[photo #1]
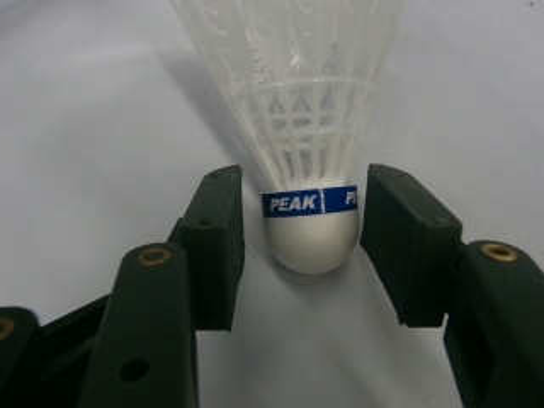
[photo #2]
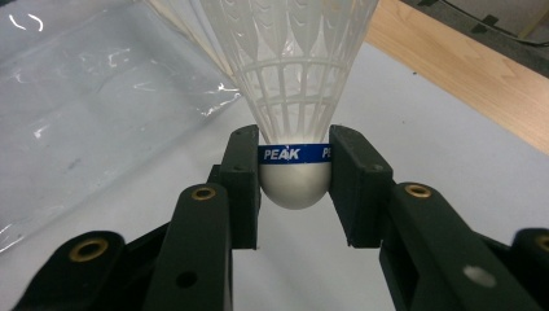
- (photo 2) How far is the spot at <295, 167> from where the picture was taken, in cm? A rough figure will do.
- 9cm
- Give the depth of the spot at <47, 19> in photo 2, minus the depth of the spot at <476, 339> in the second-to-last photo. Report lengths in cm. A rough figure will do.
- 26cm
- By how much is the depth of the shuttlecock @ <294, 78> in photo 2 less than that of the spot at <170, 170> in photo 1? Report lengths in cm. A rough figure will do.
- 3cm
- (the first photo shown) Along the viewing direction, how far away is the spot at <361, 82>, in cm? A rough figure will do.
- 9cm
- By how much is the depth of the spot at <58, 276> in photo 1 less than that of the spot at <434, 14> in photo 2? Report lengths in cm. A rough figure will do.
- 118cm
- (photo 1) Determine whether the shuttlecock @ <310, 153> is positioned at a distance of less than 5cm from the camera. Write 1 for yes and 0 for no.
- 0
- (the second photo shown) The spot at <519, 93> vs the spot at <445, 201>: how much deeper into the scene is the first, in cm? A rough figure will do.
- 19cm
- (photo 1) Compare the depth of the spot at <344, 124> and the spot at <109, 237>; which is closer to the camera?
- the spot at <344, 124>
